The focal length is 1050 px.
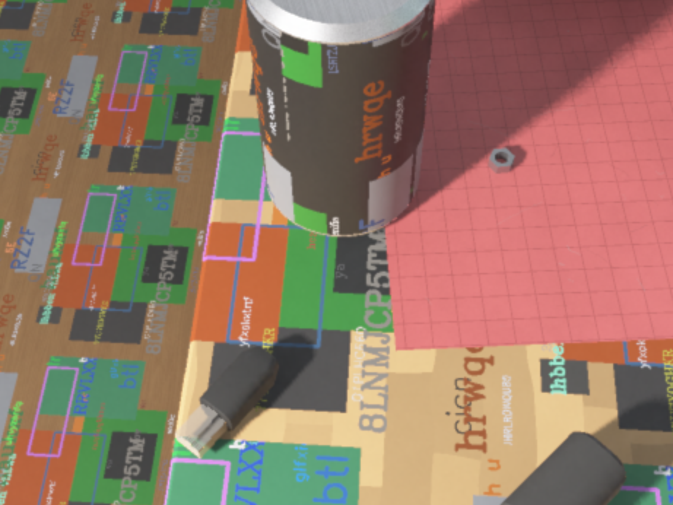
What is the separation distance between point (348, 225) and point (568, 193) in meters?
0.097

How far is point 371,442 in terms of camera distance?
1.278 ft

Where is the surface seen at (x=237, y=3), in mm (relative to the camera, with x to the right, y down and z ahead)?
(-140, -351, 1472)

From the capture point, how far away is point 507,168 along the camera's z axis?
452mm

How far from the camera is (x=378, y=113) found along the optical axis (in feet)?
1.216

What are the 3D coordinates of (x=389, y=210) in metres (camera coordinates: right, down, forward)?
(0.021, -0.017, 0.428)

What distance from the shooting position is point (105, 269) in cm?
123.9

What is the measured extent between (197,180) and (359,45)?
98.6 centimetres

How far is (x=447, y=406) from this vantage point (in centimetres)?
39.7

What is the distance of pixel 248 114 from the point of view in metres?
0.474

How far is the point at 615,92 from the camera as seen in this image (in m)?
0.478

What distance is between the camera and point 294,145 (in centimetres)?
39.0
